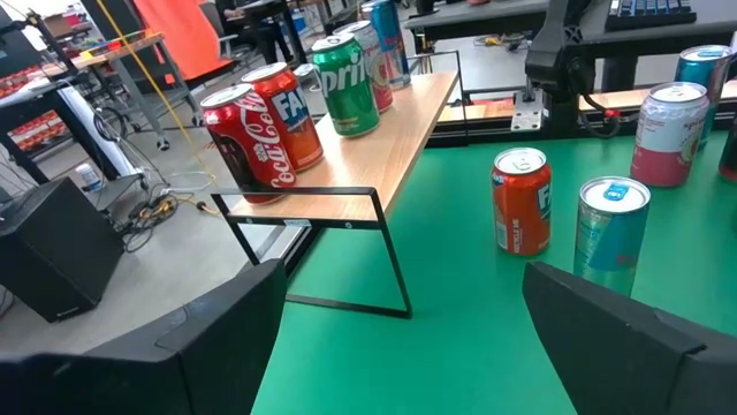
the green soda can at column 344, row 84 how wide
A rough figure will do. 6 centimetres
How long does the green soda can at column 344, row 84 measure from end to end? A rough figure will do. 13 centimetres
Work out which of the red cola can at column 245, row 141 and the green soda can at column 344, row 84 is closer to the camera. The red cola can
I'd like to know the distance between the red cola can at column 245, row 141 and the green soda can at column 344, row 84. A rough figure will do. 15 centimetres
